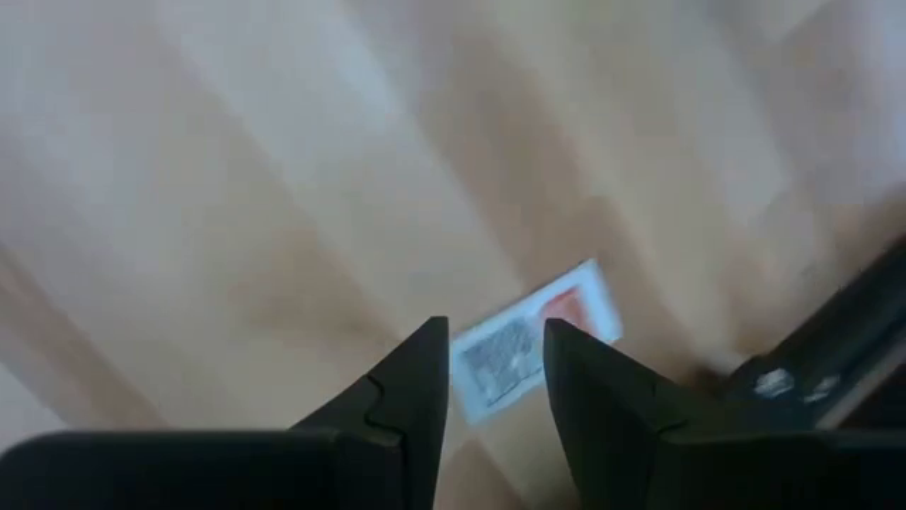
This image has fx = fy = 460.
Operator: aligned with the small white packet within 20 millimeters?
A) Yes
B) No
Robot: B
Operator: Range to the small white packet?
A) 162 millimeters
B) 94 millimeters
Robot: A
